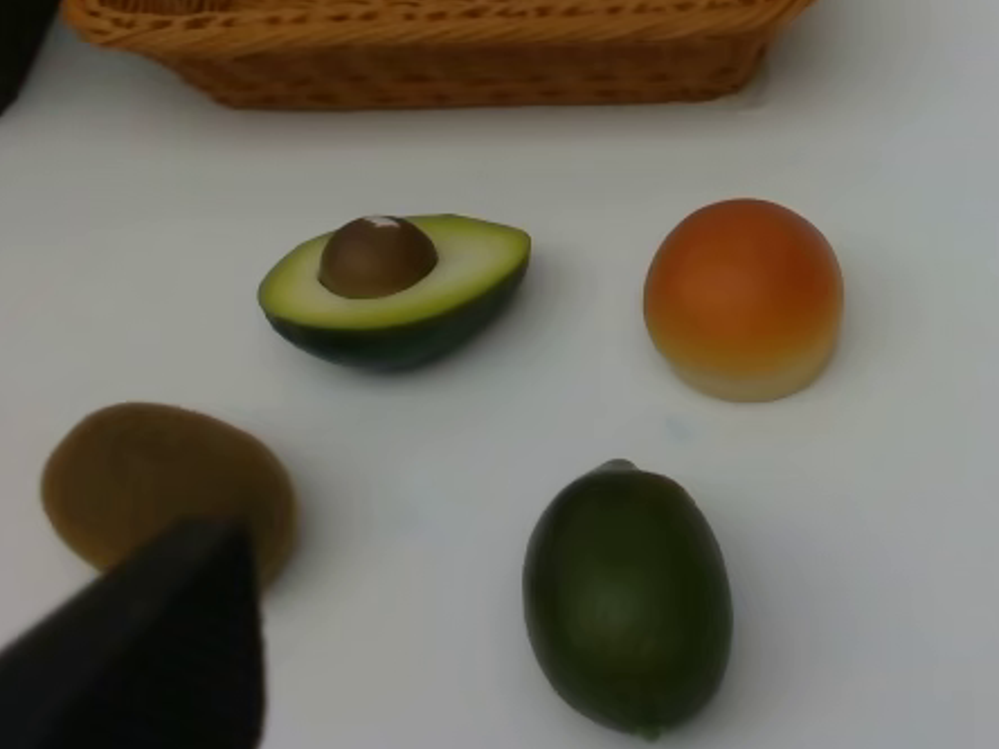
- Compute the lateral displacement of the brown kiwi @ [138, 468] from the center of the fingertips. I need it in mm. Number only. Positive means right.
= -149
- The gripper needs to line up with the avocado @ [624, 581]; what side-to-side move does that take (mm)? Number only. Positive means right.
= -9
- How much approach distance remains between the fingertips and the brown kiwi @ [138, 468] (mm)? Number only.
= 246
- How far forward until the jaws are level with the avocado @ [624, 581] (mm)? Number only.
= 191
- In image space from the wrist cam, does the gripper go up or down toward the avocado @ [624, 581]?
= down
